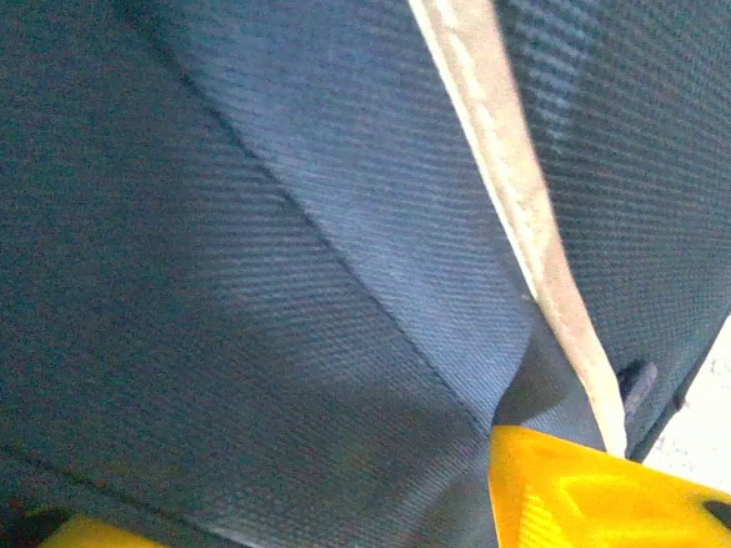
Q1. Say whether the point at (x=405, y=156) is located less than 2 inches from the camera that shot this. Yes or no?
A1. No.

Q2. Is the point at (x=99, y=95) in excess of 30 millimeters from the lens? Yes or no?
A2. Yes.

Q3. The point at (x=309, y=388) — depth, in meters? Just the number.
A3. 0.070

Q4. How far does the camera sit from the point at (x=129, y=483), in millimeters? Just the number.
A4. 57

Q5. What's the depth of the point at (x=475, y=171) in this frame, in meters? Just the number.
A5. 0.067

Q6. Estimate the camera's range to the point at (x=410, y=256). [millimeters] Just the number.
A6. 69

